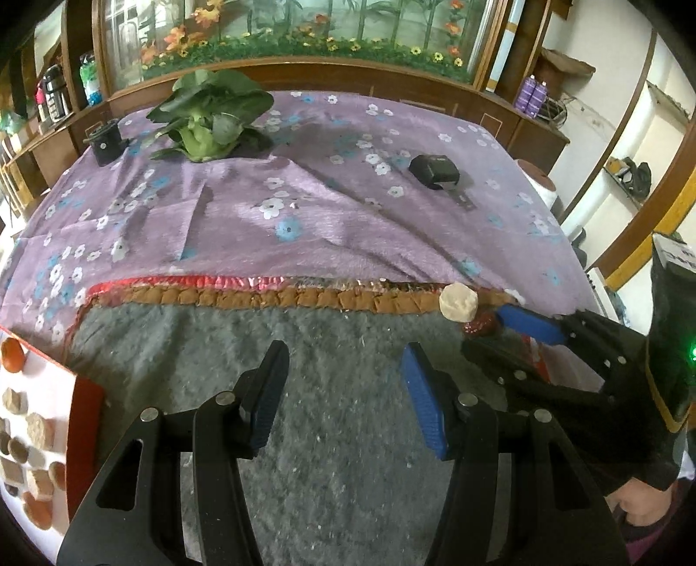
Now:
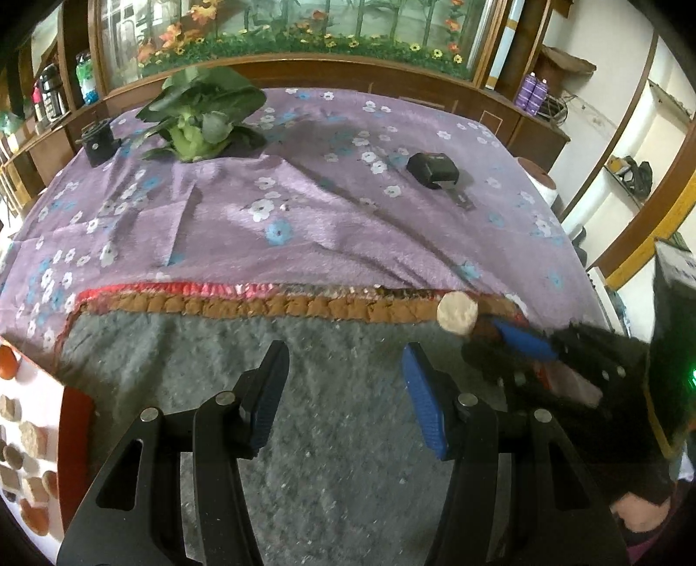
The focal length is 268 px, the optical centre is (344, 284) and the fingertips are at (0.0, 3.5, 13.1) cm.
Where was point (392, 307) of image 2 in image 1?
[397, 299]
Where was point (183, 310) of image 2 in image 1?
[197, 302]
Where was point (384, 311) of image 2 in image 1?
[389, 302]
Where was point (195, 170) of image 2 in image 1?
[205, 170]
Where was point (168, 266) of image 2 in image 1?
[180, 260]
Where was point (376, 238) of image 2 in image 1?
[380, 235]
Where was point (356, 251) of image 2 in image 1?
[362, 247]
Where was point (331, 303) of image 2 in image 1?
[340, 295]
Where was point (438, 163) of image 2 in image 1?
[439, 164]
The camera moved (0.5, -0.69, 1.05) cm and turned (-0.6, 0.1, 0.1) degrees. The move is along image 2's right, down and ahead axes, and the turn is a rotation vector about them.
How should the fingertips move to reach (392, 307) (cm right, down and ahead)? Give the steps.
In image 1: (397, 299)
Lens distortion: small
With the camera's turn undone = (397, 299) rotated by (0.6, -0.1, -0.1) degrees = (397, 296)
Shift in y = 296 − 307 = -11 px
Pixels from centre = 296 − 284 = 12 px
Depth = (focal length × move down − pixels from centre × move ahead) / shift = (268 × (-0.69) − 12 × 1.05) / (-11) = (-184.92 − 12.6) / (-11) = -197.52 / (-11) = 18.0 cm
Right of the camera = (x − centre x) × depth / focal length = (392 − 344) × 18.0 / 268 = 3.2 cm
Down from the camera = (y − centre y) × depth / focal length = (307 − 284) × 18.0 / 268 = 1.5 cm
From the fingertips = (right, down, depth) − fingertips = (3.2, 1.5, 18.0) − (0.0, 3.5, 13.1) = (3.2, -2.0, 4.9) cm
Is that point where the fingertips would close? no
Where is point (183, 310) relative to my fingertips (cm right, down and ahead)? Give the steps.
In image 1: (197, 302)
Lens distortion: too large to triangulate
Depth ≈ 15.6 cm
Right of the camera ≈ -10.8 cm
Down from the camera ≈ 1.8 cm
From the fingertips = (right, down, depth) − fingertips = (-10.8, 1.8, 15.6) − (0.0, 3.5, 13.1) = (-10.8, -1.7, 2.5) cm
Is that point where the fingertips would close? no
